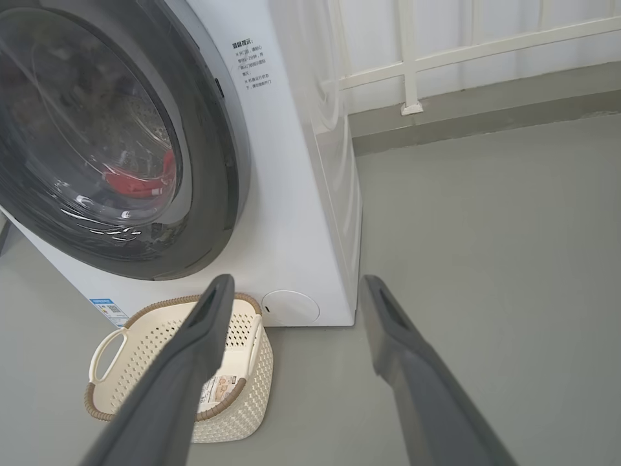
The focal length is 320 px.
<question>Find the real distance, not the image one, between the spot at pixel (x=10, y=358) and the spot at pixel (x=254, y=95). Roughly is fine.</question>
<answer>38 inches</answer>
<question>From the camera, how far is the spot at pixel (x=10, y=358)? Roughly is fine.</question>
<answer>29 inches</answer>
<question>How far apart are the spot at pixel (x=274, y=393) and the spot at pixel (x=88, y=432) in real space, point to point? Roughly is fine.</question>
<answer>14 inches</answer>
